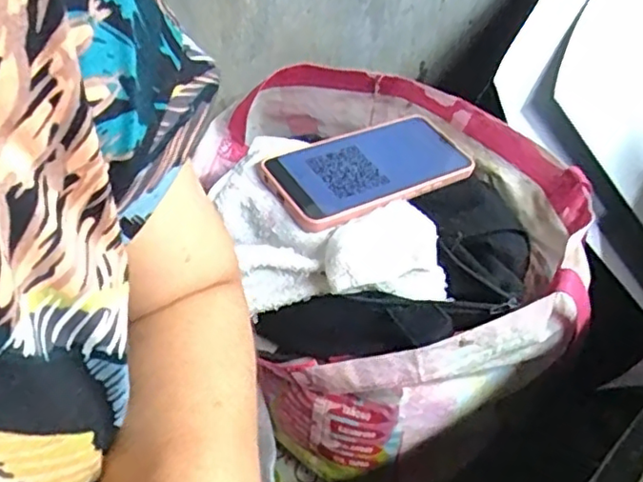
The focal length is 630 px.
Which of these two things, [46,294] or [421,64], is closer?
[46,294]

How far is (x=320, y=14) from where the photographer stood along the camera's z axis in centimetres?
73.2

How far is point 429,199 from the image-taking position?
490mm

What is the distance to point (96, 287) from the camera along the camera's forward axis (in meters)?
0.218

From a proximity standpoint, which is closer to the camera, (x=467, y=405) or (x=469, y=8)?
(x=467, y=405)

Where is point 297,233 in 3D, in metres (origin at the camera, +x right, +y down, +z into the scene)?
(-0.017, -0.005, 0.449)

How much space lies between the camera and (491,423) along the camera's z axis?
1.604ft

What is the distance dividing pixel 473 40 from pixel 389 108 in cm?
46.1

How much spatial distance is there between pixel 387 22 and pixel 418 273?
0.497 m

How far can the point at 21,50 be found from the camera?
18.5 cm

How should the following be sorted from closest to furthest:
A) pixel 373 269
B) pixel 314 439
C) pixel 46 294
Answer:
pixel 46 294 → pixel 373 269 → pixel 314 439

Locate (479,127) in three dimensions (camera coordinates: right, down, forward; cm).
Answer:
(14.2, -10.2, 56.5)

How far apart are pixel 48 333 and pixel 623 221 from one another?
75.9 cm

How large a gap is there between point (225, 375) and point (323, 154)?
26.2 cm

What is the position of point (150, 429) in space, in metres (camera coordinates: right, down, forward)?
(-0.066, 0.073, 0.242)

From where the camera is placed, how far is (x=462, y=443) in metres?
0.489

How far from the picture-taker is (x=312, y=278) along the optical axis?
0.427 m

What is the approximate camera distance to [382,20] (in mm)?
805

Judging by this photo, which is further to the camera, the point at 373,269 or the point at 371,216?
the point at 371,216

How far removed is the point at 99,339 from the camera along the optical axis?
220 mm

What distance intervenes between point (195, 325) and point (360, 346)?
0.152m

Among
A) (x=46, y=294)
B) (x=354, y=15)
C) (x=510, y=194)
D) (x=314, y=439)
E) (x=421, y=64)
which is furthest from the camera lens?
(x=421, y=64)

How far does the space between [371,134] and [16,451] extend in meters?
0.386
